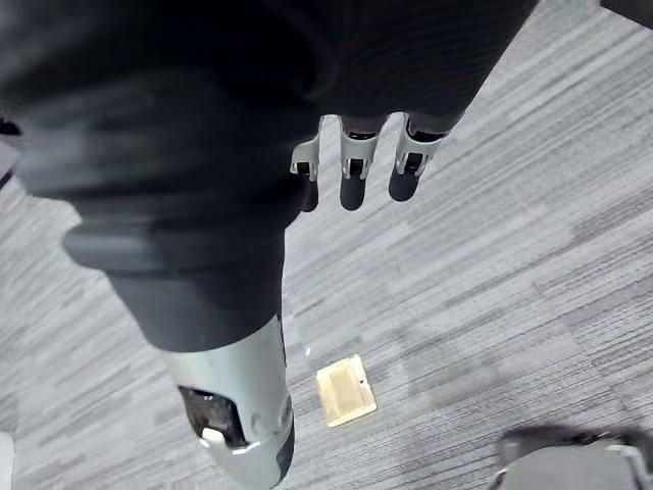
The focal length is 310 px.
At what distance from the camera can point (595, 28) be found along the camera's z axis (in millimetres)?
639

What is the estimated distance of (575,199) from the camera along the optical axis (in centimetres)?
55.3

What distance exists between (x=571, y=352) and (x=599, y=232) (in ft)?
0.691

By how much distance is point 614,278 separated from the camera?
19.21 inches

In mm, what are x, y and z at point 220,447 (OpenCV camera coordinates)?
(-25, 48, 76)

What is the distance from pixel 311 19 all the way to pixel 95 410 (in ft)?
4.379

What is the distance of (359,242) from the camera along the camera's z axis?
74.4cm

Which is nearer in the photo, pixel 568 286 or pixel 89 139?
pixel 89 139

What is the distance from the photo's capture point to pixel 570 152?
58.4cm

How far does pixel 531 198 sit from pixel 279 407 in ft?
2.231

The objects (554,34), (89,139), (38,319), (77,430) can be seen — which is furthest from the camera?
(38,319)

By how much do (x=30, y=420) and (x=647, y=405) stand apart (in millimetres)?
1871

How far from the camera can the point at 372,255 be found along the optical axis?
0.714m

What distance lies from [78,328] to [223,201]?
1.598m

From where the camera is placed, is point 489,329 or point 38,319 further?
point 38,319

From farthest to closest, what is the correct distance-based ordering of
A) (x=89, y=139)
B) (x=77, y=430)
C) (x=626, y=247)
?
1. (x=77, y=430)
2. (x=626, y=247)
3. (x=89, y=139)

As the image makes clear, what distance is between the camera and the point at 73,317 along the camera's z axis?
1.320 metres

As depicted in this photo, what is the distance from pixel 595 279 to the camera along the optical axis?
1.642ft

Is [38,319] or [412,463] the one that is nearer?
[412,463]

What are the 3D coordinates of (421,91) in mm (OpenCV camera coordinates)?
(21, -33, 62)

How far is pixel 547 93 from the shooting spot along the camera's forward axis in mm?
646

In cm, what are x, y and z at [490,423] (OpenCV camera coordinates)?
(28.0, 27.4, 50.2)

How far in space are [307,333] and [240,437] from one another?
0.667 metres
